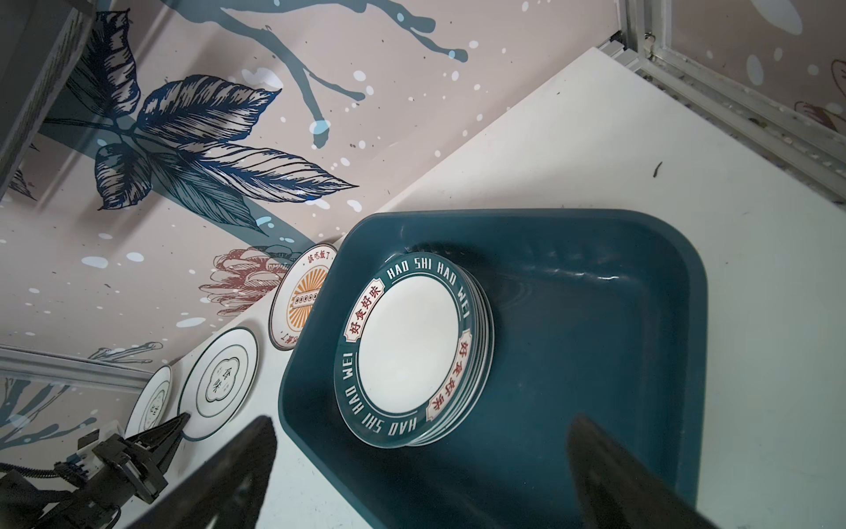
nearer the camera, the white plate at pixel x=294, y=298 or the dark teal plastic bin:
dark teal plastic bin
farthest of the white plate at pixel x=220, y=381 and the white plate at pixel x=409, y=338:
white plate at pixel x=220, y=381
